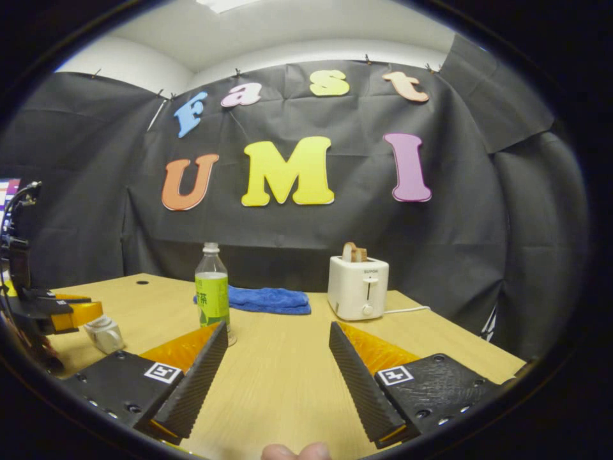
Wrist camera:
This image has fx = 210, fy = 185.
Q1. distance between the point at (x=380, y=285) and the point at (x=422, y=108) (cm)?
A1. The actual distance between the point at (x=380, y=285) and the point at (x=422, y=108) is close to 89.8 centimeters.

Q2. In terms of depth, which comes first from the camera: the point at (x=118, y=230) or the point at (x=158, y=310)?
A2. Comparing the point at (x=118, y=230) and the point at (x=158, y=310), the smaller distance from the camera belongs to the point at (x=158, y=310).

Q3. How far away from the viewer does the point at (x=163, y=258) sit (cm)?
A3. The camera is separated from the point at (x=163, y=258) by 81.3 centimeters.

Q4. Okay, the point at (x=380, y=285) versus the point at (x=448, y=218): which one's closer to the camera?
A4. Of the point at (x=448, y=218) and the point at (x=380, y=285), the one nearer the lens is the point at (x=380, y=285).

Q5. Based on this photo, what's the distance between the point at (x=448, y=218) and the point at (x=118, y=230) (cm)?
A5. Taking depth into account, the point at (x=448, y=218) and the point at (x=118, y=230) are 160.0 centimeters apart.

Q6. Distance of the point at (x=266, y=302) relative to the point at (x=158, y=310) (cm)?
A6. The point at (x=158, y=310) and the point at (x=266, y=302) sit about 32.3 centimeters from each other.

Q7. When you look at this photo, can you tell me which of the two, the point at (x=422, y=108) or the point at (x=266, y=302), is positioned farther away from the camera that took it?
A7. For the point at (x=422, y=108) versus the point at (x=266, y=302), the deeper object is the point at (x=422, y=108).

